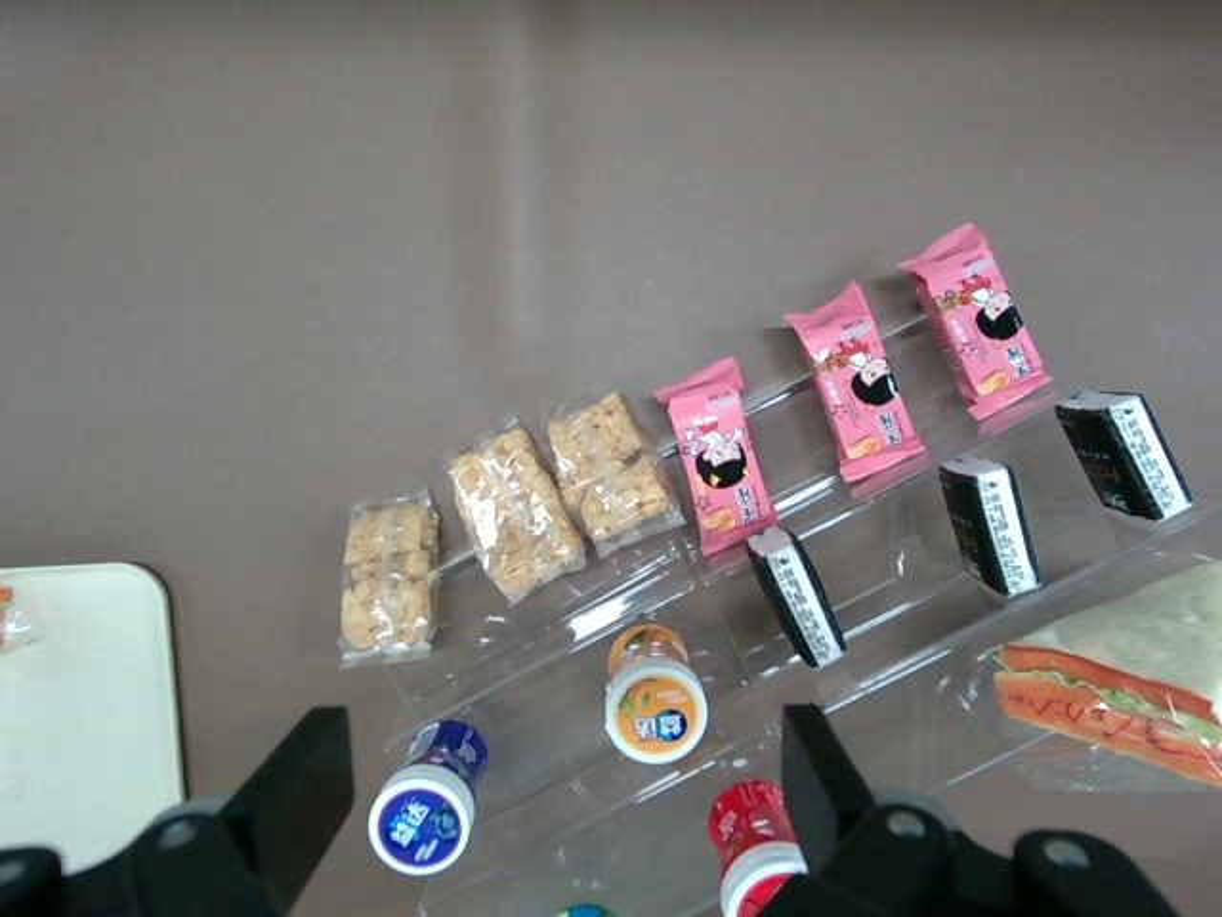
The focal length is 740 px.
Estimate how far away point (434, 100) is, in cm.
54.3
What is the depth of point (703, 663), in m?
0.56
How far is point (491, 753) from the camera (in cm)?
57.0
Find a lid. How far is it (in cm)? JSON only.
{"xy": [422, 812], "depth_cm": 39.6}
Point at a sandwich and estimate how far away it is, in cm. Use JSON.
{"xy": [1121, 677], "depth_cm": 34.5}
